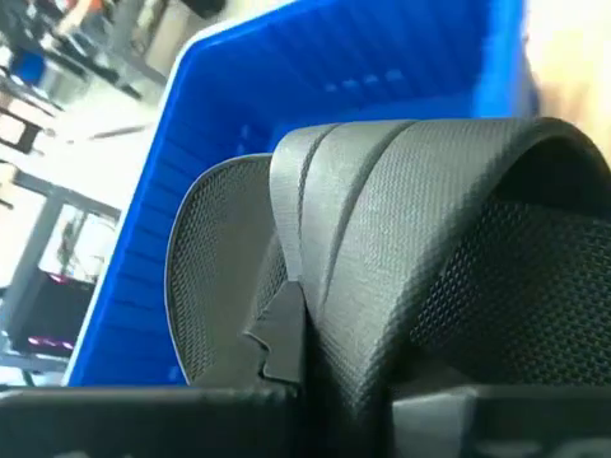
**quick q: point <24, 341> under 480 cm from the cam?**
yes

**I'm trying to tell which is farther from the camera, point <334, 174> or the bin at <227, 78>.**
I'd go with the bin at <227, 78>.

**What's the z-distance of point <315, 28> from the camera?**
I'd estimate 48.3 cm.

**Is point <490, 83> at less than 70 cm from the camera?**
yes

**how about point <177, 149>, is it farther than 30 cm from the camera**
yes

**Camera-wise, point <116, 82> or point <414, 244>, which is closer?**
It's point <414, 244>.

